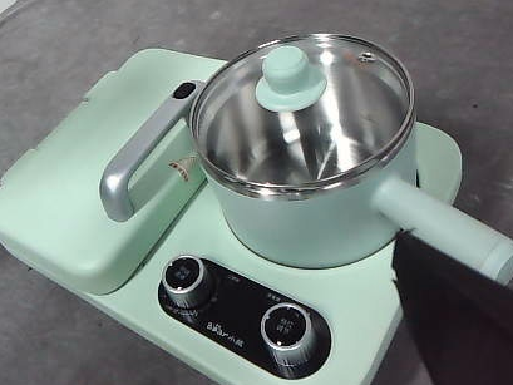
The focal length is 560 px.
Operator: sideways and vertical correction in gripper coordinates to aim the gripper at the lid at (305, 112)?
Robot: right: 8.0 cm, down: 6.4 cm
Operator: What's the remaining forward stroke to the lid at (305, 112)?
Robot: 25.7 cm
